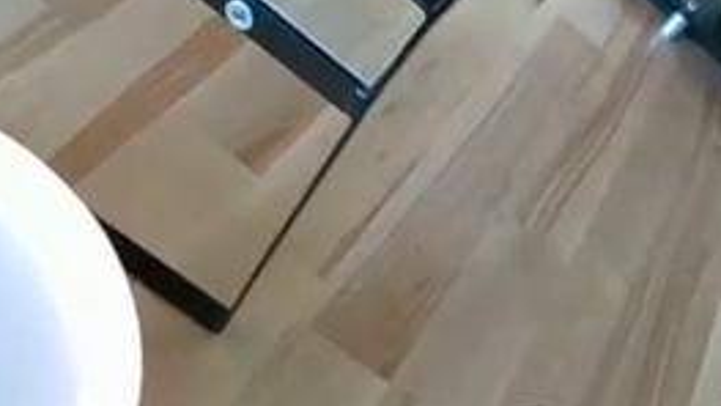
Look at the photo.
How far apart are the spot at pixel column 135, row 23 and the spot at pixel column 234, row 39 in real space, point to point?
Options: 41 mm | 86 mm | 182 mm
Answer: 41 mm
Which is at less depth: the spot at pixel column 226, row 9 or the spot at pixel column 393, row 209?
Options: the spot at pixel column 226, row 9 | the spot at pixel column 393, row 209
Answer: the spot at pixel column 226, row 9
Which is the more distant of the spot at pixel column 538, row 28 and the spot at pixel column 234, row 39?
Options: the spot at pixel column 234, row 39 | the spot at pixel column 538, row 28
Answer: the spot at pixel column 538, row 28
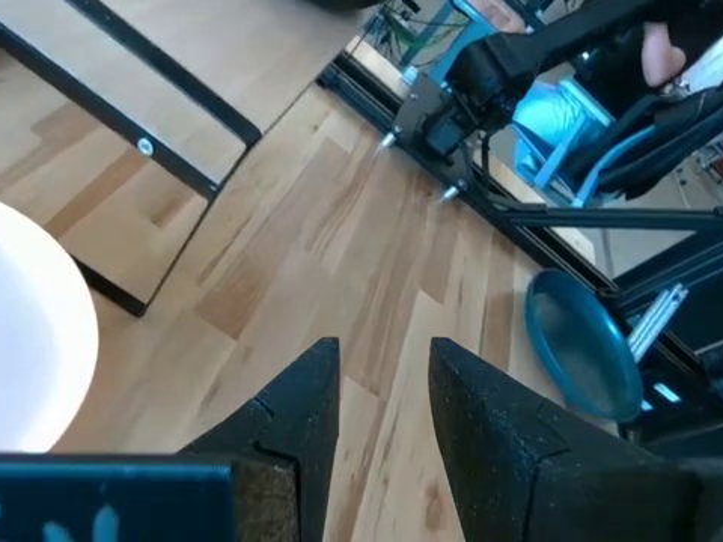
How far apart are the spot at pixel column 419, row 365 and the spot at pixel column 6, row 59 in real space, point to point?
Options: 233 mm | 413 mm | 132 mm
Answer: 413 mm
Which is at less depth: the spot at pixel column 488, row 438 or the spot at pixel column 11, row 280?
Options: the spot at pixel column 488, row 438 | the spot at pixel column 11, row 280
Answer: the spot at pixel column 488, row 438
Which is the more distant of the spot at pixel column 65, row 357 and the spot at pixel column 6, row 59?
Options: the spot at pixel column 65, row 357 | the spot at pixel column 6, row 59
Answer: the spot at pixel column 6, row 59
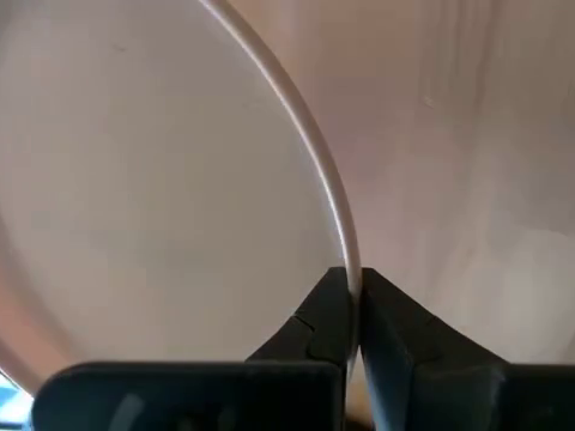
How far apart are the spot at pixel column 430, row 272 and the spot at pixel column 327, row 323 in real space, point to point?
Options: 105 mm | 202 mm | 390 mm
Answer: 105 mm
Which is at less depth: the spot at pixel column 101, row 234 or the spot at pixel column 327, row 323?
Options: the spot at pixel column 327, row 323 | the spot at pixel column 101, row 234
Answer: the spot at pixel column 327, row 323
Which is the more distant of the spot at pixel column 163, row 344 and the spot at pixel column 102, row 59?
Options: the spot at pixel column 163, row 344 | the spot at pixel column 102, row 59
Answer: the spot at pixel column 163, row 344
